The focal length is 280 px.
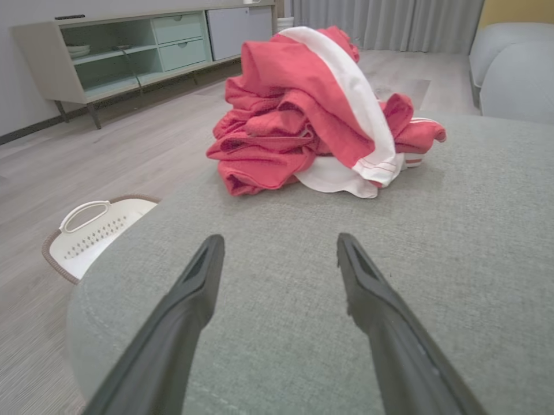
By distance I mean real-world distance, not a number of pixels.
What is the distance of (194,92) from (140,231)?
1994mm

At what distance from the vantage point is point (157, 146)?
1283 mm

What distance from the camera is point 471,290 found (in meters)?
0.161

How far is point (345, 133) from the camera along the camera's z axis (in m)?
0.241

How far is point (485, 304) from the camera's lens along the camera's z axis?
15.4 centimetres

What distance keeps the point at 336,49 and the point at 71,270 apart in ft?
1.979

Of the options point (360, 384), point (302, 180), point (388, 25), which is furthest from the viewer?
point (388, 25)

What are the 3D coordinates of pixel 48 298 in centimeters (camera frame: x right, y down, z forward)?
(-51.9, 20.8, 62.1)

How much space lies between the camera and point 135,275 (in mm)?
212

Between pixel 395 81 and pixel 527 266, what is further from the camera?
pixel 395 81

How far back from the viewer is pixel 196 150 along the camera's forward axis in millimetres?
1235

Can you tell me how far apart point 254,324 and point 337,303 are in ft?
0.171

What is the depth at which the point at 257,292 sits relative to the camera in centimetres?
18.1

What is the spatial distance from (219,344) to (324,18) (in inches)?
157.77

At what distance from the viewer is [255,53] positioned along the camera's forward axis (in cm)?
27.1

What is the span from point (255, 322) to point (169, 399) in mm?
113

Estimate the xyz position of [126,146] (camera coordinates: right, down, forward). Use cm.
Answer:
(-68.8, -27.8, 130.0)

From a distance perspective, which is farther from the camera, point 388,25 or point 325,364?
point 388,25

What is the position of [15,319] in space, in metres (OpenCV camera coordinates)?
(-0.564, 0.242, 0.579)

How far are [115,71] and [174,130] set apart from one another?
591 mm

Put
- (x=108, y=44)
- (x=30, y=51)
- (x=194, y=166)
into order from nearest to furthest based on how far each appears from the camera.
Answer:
(x=194, y=166) < (x=30, y=51) < (x=108, y=44)

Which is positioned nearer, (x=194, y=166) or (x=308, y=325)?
(x=308, y=325)

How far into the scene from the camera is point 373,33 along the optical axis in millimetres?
3224
